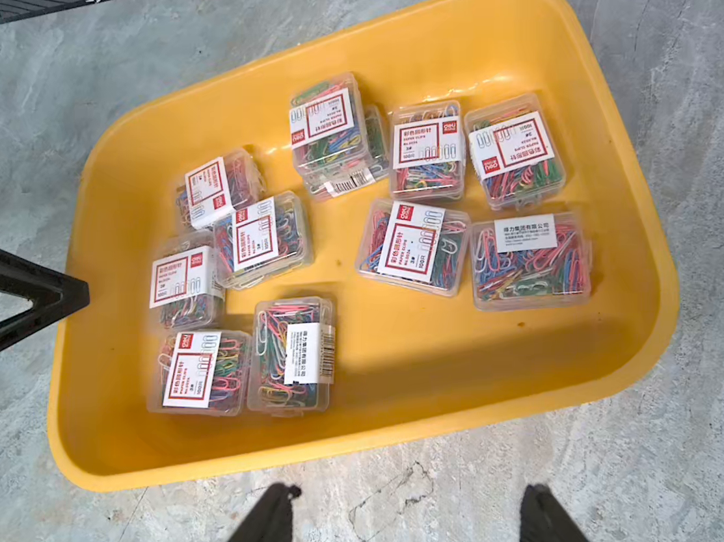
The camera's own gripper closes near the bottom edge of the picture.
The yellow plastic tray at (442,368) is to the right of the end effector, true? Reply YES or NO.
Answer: YES
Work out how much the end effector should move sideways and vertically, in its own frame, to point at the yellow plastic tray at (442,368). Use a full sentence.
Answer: The alignment correction needed for the yellow plastic tray at (442,368) in the gripper frame is 27 mm to the right and 96 mm down.
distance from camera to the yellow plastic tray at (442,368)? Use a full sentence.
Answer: Measured from the camera, the yellow plastic tray at (442,368) is 283 mm away.
